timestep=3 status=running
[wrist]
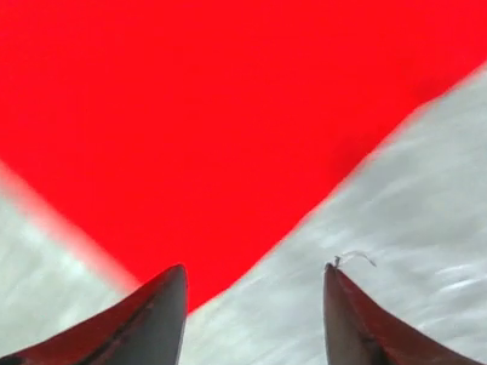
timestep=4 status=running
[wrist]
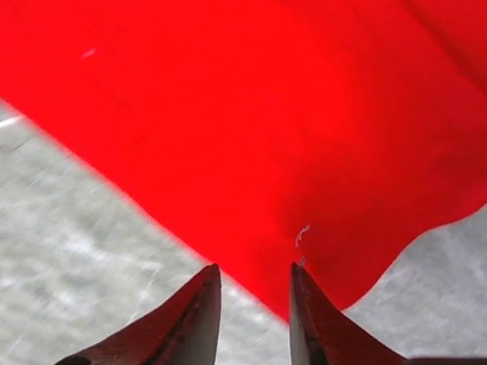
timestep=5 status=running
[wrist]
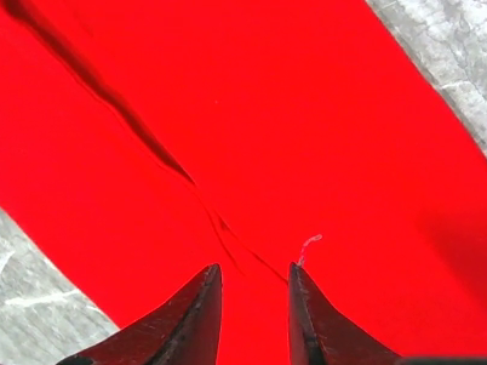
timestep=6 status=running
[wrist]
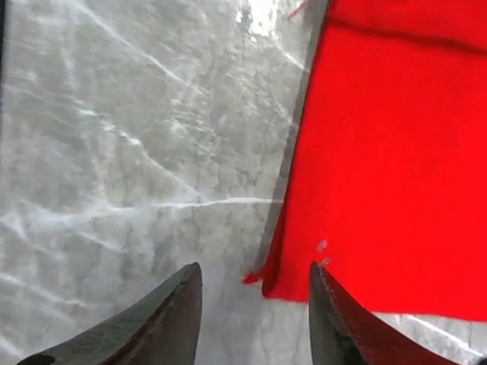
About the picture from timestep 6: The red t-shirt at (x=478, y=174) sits 10.2cm from the gripper's fingertips.
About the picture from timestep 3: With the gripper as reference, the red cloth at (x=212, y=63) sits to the left.
